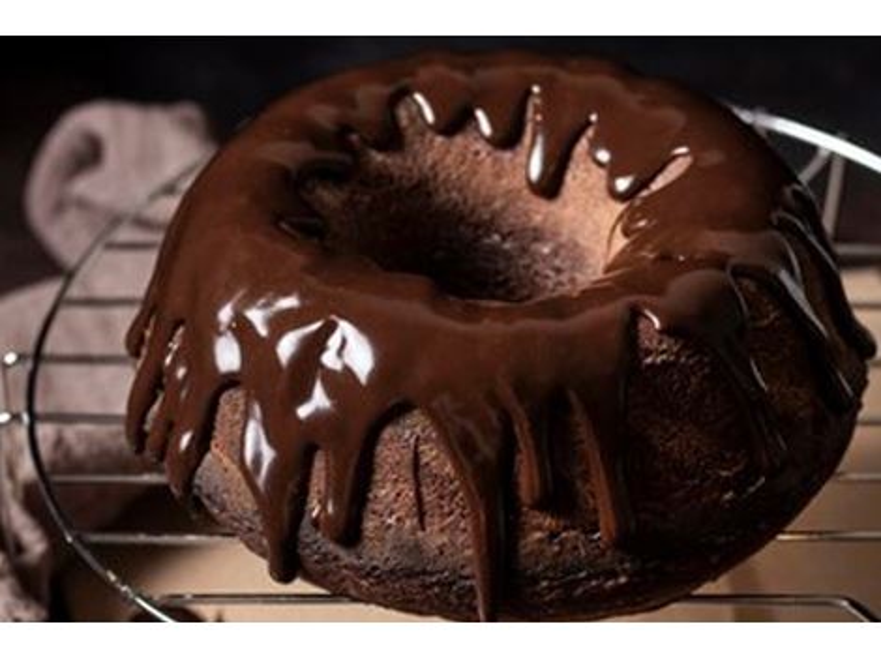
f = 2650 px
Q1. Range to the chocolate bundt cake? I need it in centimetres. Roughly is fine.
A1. 83

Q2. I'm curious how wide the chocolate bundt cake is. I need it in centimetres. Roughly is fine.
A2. 24

